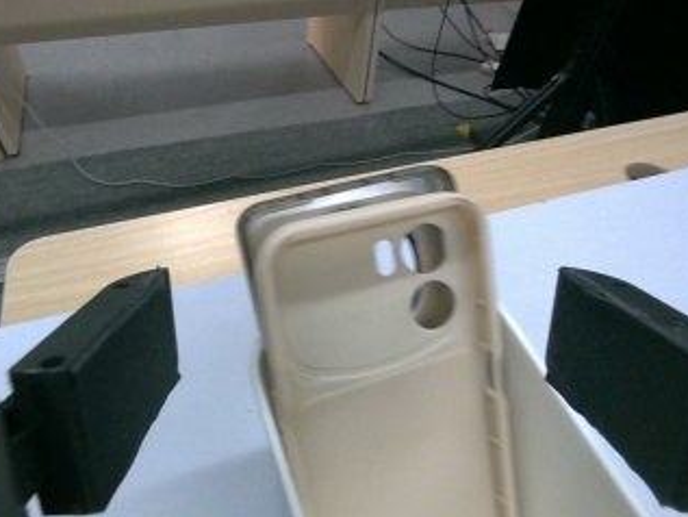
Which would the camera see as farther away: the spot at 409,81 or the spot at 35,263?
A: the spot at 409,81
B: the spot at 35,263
A
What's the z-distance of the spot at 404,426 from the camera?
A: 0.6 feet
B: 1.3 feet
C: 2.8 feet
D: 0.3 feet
A
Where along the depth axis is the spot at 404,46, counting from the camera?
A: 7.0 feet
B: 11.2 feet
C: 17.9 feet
A
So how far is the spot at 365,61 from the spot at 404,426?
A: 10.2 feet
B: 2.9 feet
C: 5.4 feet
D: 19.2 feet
C
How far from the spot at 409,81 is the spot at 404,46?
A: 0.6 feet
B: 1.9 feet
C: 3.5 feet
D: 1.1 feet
D
